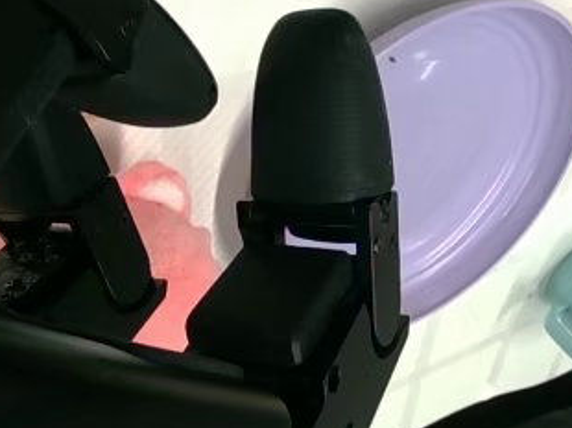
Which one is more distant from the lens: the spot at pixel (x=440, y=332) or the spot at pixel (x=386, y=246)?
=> The spot at pixel (x=440, y=332)
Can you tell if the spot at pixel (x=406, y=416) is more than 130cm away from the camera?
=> No
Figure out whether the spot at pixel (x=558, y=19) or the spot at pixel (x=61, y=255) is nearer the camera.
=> The spot at pixel (x=61, y=255)
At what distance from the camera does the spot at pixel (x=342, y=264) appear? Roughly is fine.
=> 12cm
